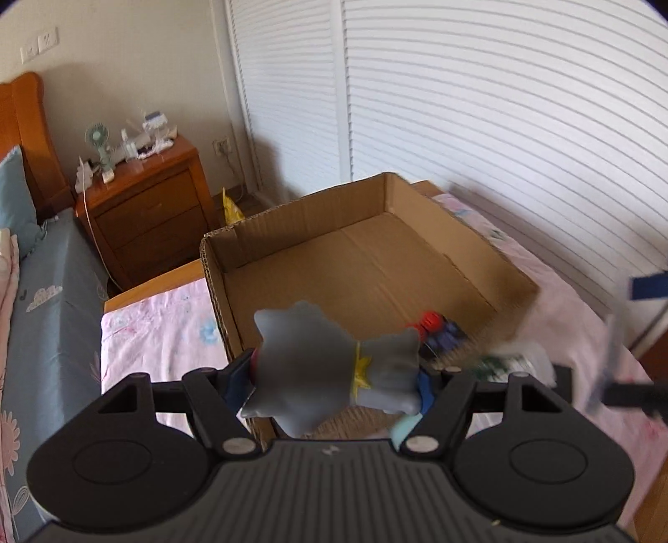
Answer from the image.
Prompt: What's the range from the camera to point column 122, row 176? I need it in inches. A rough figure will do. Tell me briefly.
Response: Around 34 inches.

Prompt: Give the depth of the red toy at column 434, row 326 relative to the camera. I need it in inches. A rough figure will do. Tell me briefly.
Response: 10 inches.

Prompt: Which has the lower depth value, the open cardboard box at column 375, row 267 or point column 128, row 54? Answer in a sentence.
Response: I'd say the open cardboard box at column 375, row 267.

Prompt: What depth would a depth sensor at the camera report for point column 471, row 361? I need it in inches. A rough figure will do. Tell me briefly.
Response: Estimated at 9 inches.

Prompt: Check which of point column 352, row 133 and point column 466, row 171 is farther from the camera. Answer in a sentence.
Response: The farther one is point column 352, row 133.

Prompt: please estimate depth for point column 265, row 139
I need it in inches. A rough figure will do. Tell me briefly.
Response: 49 inches or so.

